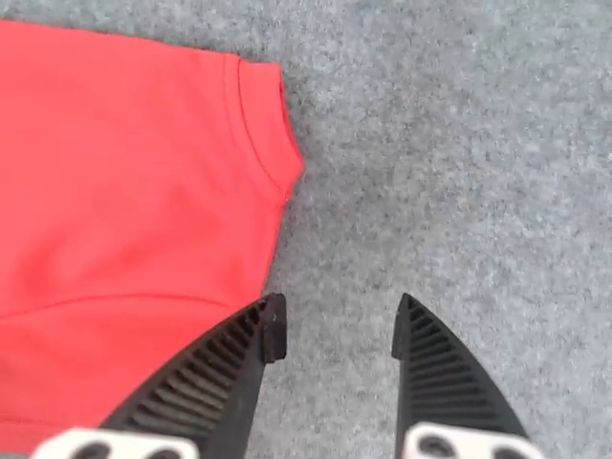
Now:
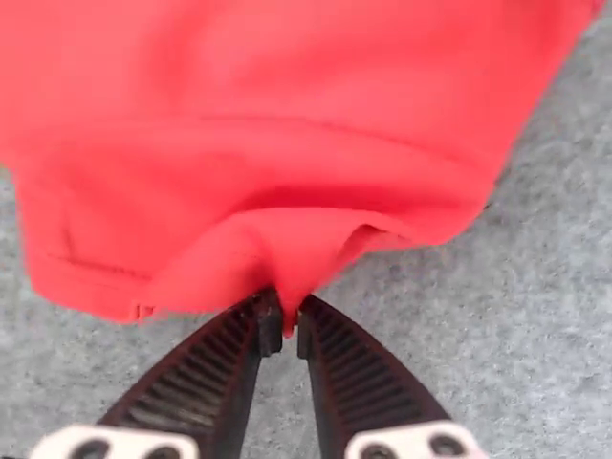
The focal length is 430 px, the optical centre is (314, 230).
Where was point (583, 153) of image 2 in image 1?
[330, 274]
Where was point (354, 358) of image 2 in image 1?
on the gripper
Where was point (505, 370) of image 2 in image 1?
[320, 429]
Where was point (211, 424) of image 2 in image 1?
on the gripper
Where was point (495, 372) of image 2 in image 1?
[314, 432]
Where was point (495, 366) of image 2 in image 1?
[313, 428]
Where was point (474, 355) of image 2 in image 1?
[295, 423]
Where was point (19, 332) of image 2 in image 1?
out of view
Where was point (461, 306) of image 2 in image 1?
[276, 389]
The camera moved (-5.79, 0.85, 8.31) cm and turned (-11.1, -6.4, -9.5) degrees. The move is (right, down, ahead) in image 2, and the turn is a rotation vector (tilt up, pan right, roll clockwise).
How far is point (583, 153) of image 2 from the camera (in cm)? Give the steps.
In image 1: (330, 274)
Lens distortion: small
With the camera's turn undone = (330, 274) rotated by (11.1, 6.4, 9.5) degrees = (378, 197)
Parallax in x = 378 - 583 = -205 px
Pixels from centre = 378 - 314 = 64 px
Depth = (focal length × move right - pixels from centre × move ahead) / parallax = (430 × (-5.79) - 64 × 8.31) / (-205) = (-2489.7 - 531.84) / (-205) = -3021.54 / (-205) = 14.7 cm
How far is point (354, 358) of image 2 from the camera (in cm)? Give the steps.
In image 1: it moves with the camera, so can't triangulate
Depth ≈ 10.1 cm
